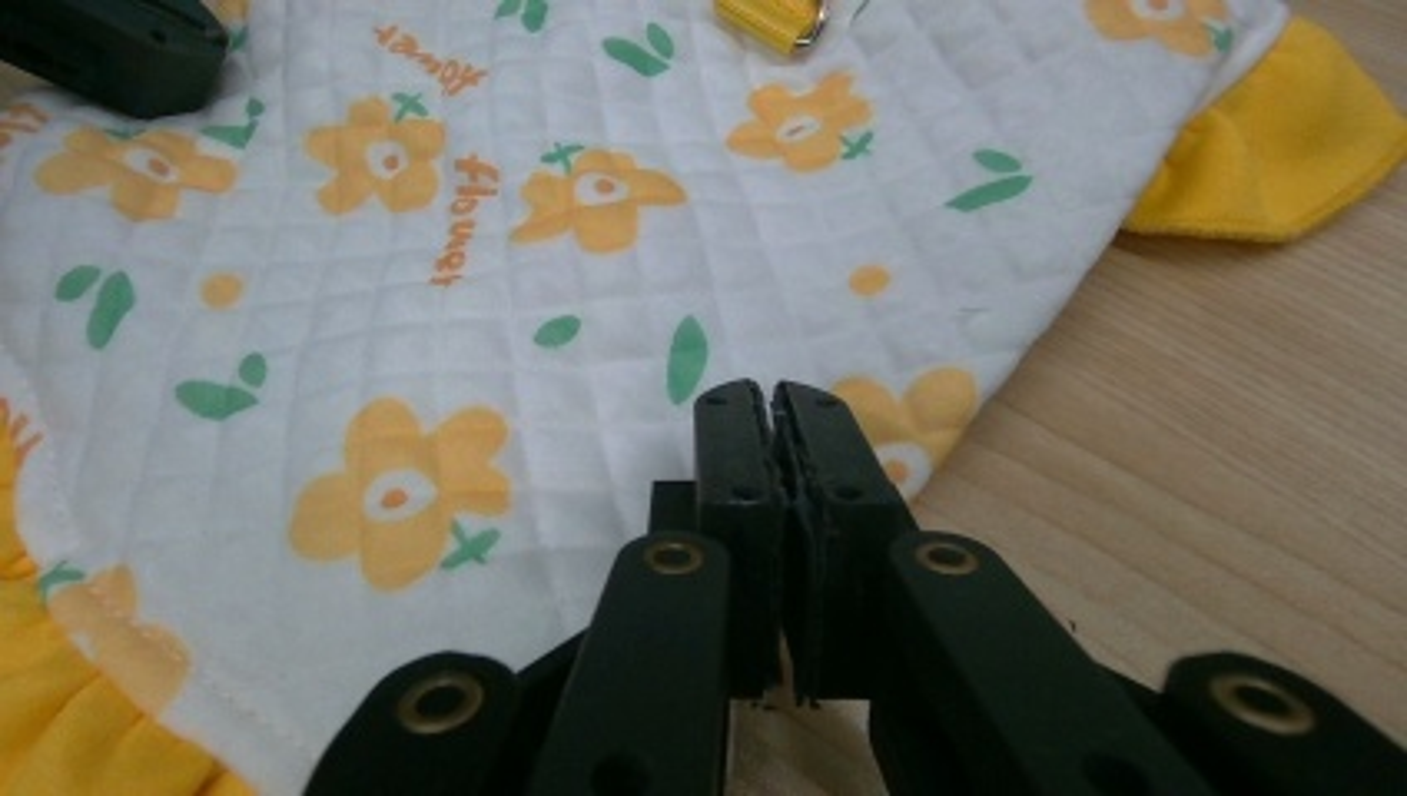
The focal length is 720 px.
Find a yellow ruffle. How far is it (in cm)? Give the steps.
Location: (1295, 140)
Edge pixels: (1207, 110), (1320, 223)
Apparent size = √((1320 − 1207)² + (223 − 110)²) = 160 px
Real size ≈ 2.9 cm
Depth = focal length × real size / apparent size = 720 × 2.9 / 160 = 13.1 cm
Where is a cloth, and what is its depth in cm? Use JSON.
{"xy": [389, 286], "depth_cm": 12.2}
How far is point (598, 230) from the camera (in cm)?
12.5
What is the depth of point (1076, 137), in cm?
12.6
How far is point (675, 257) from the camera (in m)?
0.122
